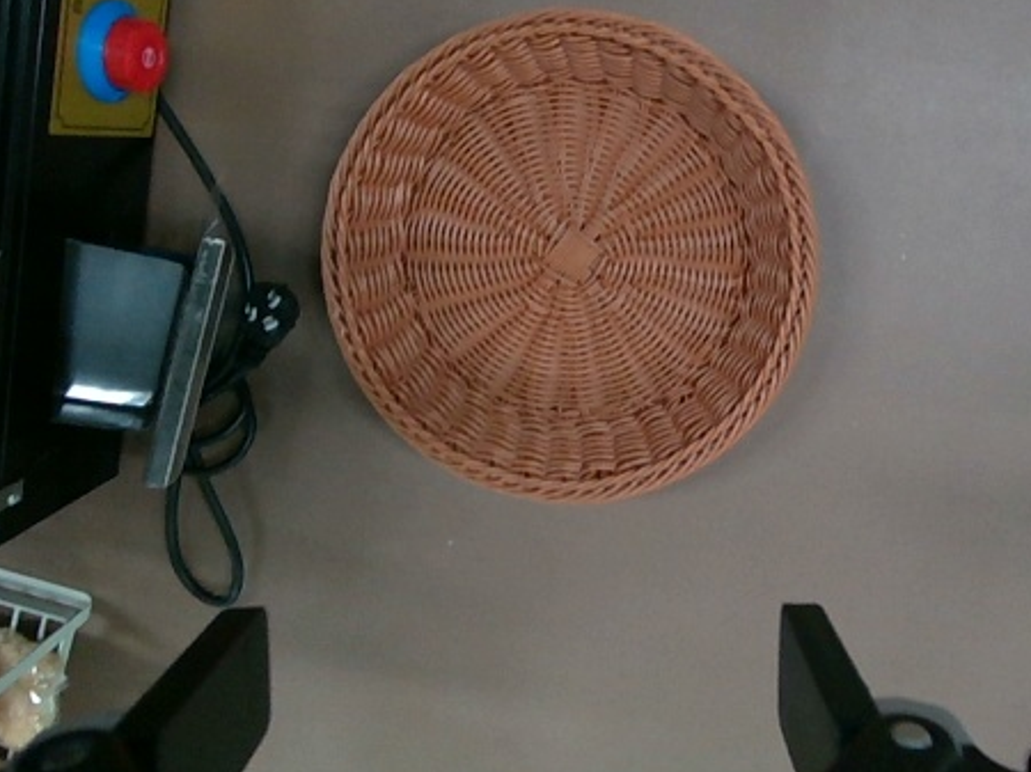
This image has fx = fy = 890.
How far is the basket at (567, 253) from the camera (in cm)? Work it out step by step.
Real size ~ 28.7 cm
Edge pixels: (324, 256), (816, 256)
Size in pixels = 816 - 324 = 492 px
Distance from the camera = focal length * real size / size in pixels = 890 * 28.7 / 492 = 51.9 cm
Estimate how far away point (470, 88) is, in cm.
53.7
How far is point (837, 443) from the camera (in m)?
0.582
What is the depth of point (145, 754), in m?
0.106
